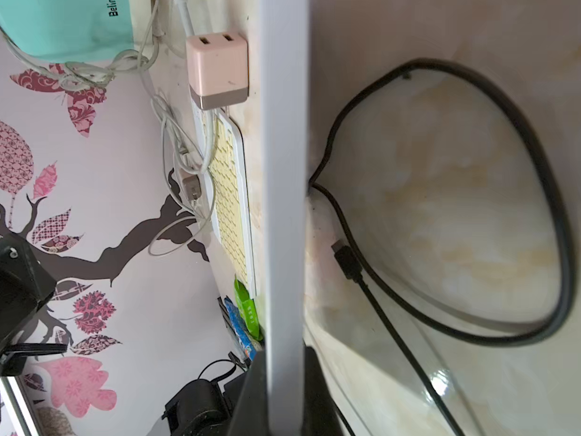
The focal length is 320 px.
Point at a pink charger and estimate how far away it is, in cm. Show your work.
Pixel: (216, 51)
Edge pixels: (188, 73), (248, 68)
Apparent size = sqrt((248 - 188)**2 + (73 - 68)**2) = 60 px
Real size ~ 4.4 cm
Depth = focal length * real size / apparent size = 320 * 4.4 / 60 = 23.5 cm
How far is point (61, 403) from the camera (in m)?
0.69
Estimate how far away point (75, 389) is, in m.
0.70
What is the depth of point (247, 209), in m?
0.35
